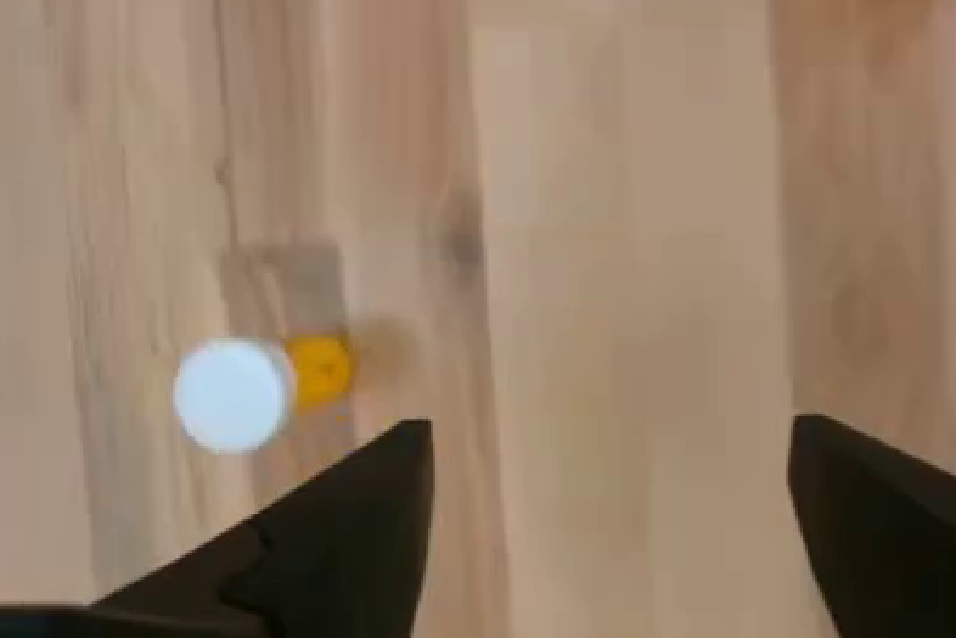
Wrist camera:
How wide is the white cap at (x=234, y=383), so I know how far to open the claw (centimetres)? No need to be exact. 3 cm
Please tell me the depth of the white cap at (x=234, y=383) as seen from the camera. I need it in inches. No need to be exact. 7 in
